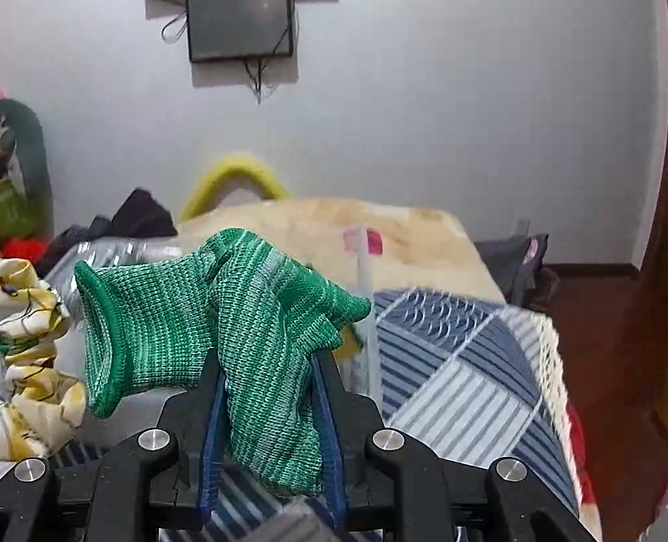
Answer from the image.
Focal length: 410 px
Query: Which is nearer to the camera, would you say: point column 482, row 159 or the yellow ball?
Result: no yellow ball in this image
Query: Camera distance of the blue patchwork quilt @ column 462, row 367?
Result: 0.28 m
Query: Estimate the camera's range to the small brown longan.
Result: not in the image
